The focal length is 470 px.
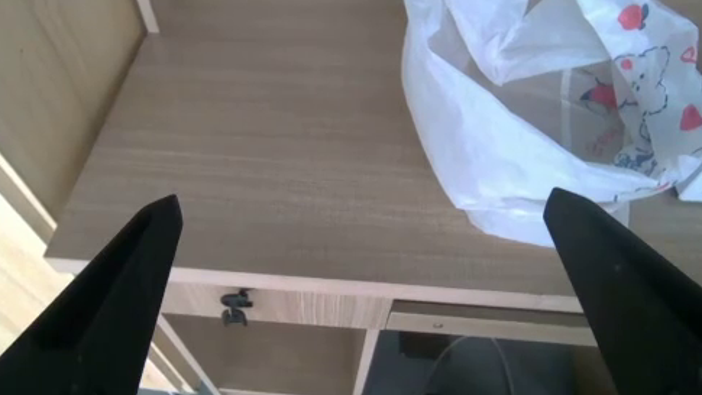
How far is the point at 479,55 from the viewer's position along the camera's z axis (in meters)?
0.538

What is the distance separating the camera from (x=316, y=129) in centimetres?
51.4

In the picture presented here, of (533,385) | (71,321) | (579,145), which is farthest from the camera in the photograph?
(533,385)

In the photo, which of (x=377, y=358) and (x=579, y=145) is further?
(x=377, y=358)

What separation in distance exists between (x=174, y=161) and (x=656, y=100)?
1.493 ft

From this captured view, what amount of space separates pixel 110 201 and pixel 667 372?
45.1 cm

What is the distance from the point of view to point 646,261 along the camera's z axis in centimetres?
9.8

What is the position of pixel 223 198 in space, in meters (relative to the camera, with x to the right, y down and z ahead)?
(-0.121, 0.002, 0.449)

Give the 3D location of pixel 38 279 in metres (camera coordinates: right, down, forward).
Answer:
(-0.366, 0.096, 0.535)

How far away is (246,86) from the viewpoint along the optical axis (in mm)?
547

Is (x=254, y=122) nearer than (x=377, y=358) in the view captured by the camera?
Yes

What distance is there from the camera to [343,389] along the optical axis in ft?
2.985

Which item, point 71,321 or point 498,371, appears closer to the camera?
point 71,321

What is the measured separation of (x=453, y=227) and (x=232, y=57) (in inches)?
12.97

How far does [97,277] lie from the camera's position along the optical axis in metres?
0.089

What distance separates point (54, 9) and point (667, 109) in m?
0.559

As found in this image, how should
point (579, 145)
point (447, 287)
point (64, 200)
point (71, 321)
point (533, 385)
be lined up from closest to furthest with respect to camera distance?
point (71, 321), point (447, 287), point (64, 200), point (579, 145), point (533, 385)

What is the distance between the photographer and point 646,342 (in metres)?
0.092

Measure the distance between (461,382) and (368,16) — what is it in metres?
0.778

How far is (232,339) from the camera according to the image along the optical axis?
94.4 cm

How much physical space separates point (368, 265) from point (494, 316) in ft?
0.540

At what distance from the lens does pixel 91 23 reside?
1.610 ft

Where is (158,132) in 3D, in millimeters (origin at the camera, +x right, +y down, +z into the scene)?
(-201, -67, 495)
